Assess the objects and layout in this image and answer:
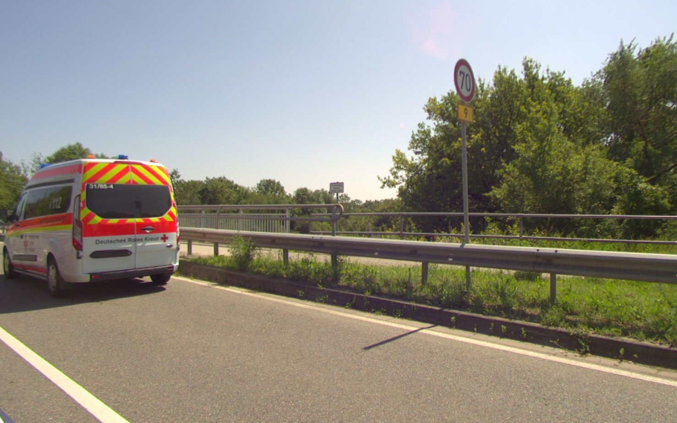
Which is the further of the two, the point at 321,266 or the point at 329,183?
the point at 329,183

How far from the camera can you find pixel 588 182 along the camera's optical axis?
61.1 ft

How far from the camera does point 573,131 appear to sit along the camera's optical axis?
26096mm

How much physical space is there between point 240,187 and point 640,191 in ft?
222

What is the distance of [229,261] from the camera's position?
10338 mm

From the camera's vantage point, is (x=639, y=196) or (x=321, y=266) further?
(x=639, y=196)

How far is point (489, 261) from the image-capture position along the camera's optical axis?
5923 mm

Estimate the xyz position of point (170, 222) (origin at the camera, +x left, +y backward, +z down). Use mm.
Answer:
(2597, -7309, 161)

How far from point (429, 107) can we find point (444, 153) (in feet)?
11.6

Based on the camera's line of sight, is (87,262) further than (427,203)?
No

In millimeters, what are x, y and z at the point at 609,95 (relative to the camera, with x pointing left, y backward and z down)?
(-13650, -22030, -5660)

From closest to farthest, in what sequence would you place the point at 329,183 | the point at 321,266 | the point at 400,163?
the point at 321,266 → the point at 329,183 → the point at 400,163

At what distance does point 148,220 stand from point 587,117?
85.1 feet

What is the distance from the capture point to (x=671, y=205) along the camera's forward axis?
1493 centimetres

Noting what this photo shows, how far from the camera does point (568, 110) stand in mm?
24176

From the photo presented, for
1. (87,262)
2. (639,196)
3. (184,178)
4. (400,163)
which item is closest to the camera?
(87,262)

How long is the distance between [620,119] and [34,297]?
78.7 ft

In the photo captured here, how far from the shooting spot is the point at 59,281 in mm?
7892

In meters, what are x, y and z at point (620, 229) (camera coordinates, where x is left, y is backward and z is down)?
(-10.12, -15.74, 0.64)

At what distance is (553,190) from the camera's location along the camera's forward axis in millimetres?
15697

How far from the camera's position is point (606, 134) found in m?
22.7

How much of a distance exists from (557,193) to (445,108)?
11.3 metres

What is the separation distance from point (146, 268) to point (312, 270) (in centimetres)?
272
